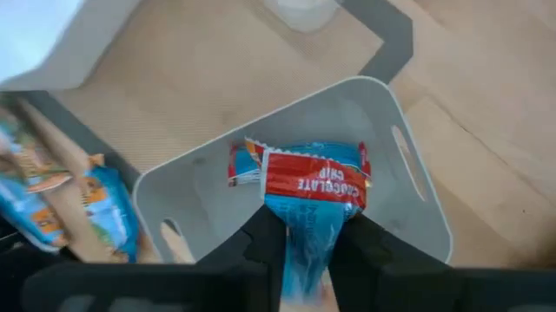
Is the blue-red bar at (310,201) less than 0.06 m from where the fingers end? yes
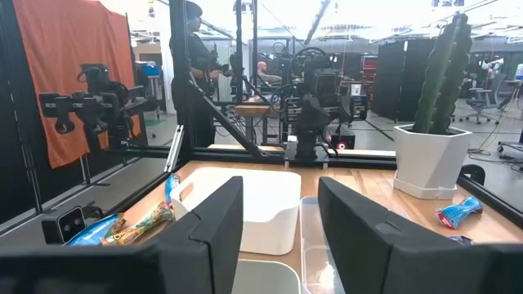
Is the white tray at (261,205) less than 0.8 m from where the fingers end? yes
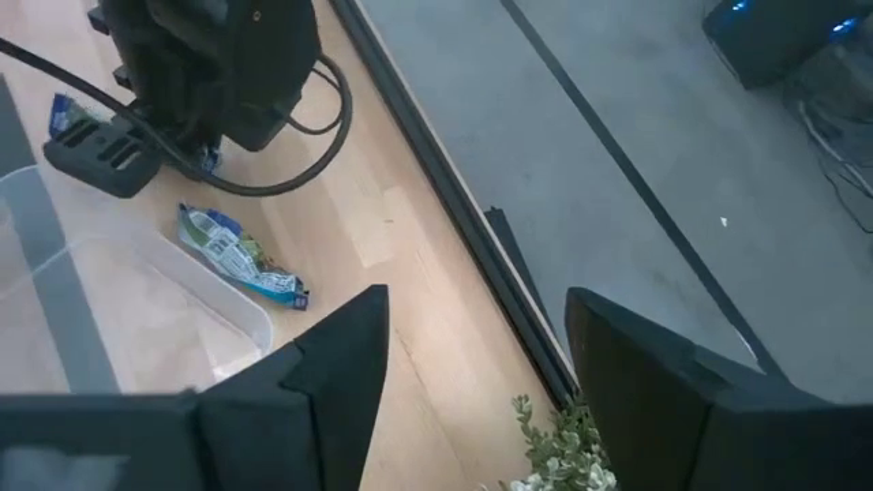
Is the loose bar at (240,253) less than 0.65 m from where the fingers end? yes
